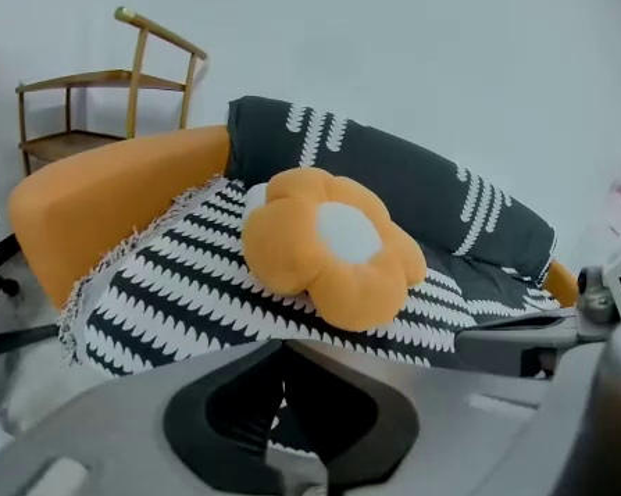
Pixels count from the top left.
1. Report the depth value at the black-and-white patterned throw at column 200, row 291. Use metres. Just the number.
0.271
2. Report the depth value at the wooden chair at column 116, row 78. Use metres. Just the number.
0.253
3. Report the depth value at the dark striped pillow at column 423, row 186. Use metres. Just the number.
0.635
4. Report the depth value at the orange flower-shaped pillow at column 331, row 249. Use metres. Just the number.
0.290
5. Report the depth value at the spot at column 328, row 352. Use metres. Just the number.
0.092
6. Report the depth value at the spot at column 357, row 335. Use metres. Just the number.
0.298
